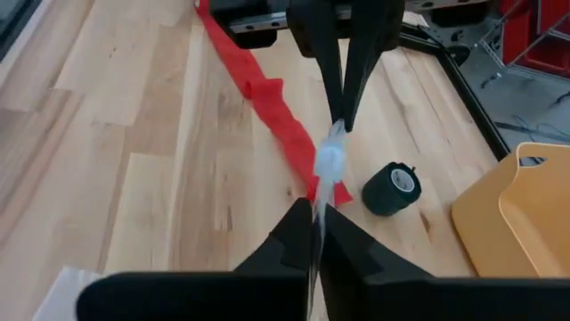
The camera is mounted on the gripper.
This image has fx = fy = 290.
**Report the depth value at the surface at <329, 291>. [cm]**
About 8.3 cm

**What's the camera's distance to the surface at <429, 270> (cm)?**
About 33.5 cm

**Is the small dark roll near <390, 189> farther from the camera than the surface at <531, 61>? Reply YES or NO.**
NO

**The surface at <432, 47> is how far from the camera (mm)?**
About 648 mm

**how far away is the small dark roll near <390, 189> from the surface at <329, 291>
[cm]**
About 26.4 cm

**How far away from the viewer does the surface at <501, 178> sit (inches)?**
About 12.6 in

